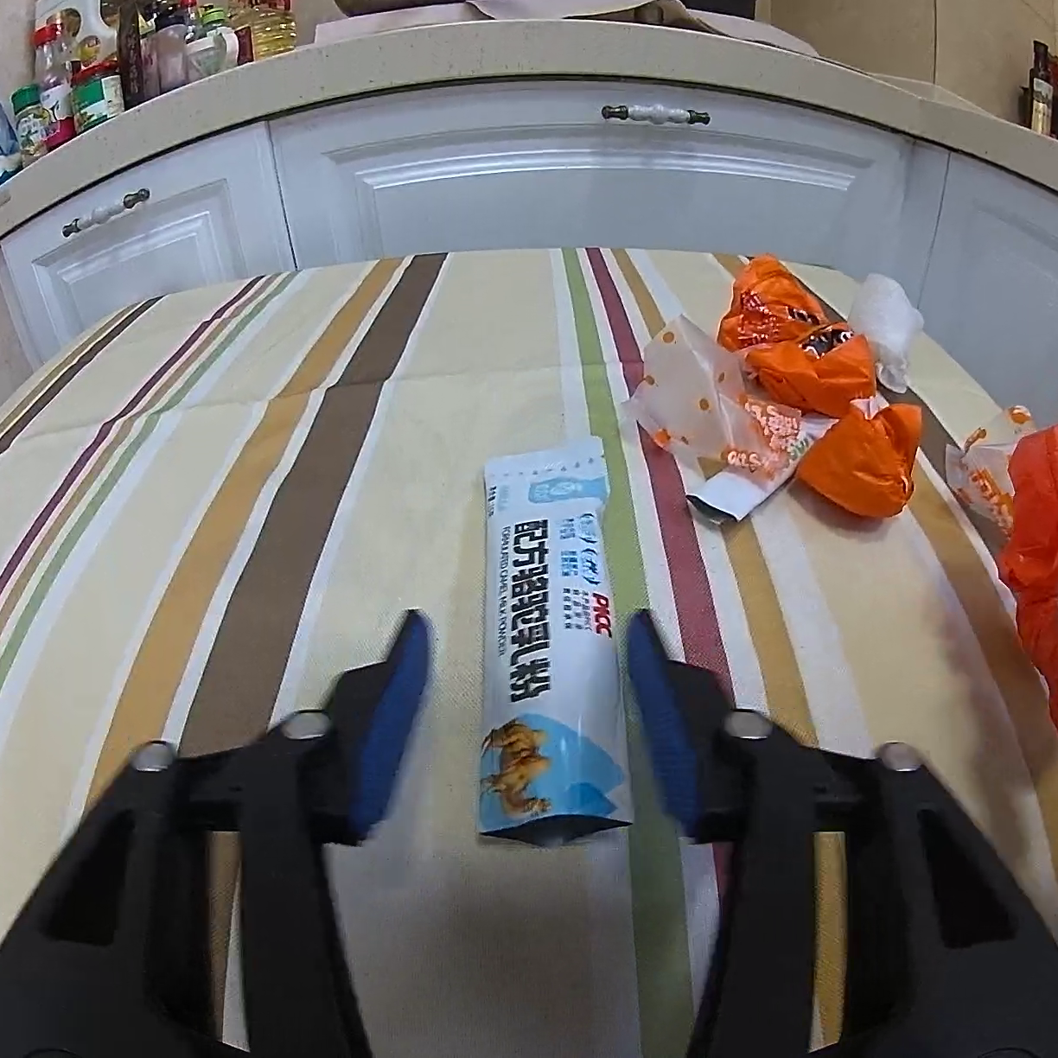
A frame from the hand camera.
- From the camera's view, the space between the white tissue and the blue-white packet at column 555, row 774 lies on which side of the blue-white packet at column 555, row 774, left or right?
= right
- If this photo were flipped upside down, would the white tissue appear above the blue-white packet at column 555, row 774?
= no
- If this photo were flipped horizontally, which side of the white tissue would the blue-white packet at column 555, row 774 appear on, right or left?
= right
- Imagine walking toward the camera from a point far beyond both objects along its line of sight. Which would you reach second, the blue-white packet at column 555, row 774 or the white tissue?
= the blue-white packet
- If two balls were rolled at equal speed straight from the camera, one to the white tissue and one to the blue-white packet at column 555, row 774, which object would be hit later, the blue-white packet at column 555, row 774 or the white tissue?
= the white tissue
